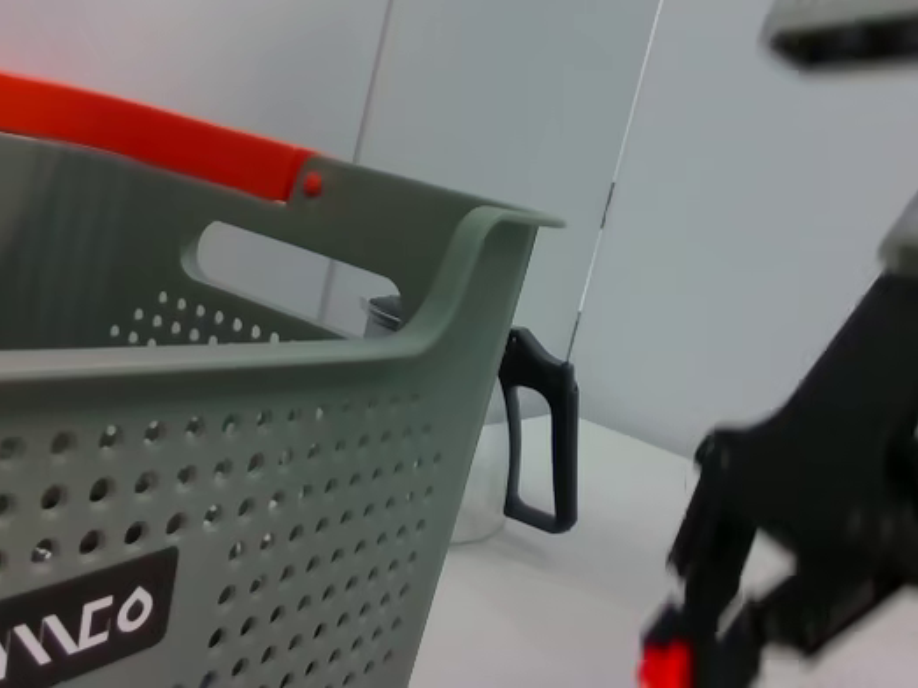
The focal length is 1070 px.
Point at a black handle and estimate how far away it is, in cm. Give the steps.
Pixel: (529, 367)
Endpoints: (537, 342), (544, 531)
Span in pixels = √((544 − 537)² + (531 − 342)²) = 189 px
Real span ≈ 10.3 cm
Depth = focal length × real span ÷ span in pixels = 1070 × 10.3 ÷ 189 = 58.3 cm
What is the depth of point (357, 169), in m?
0.400
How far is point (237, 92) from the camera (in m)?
0.541
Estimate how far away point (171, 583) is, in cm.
22.3
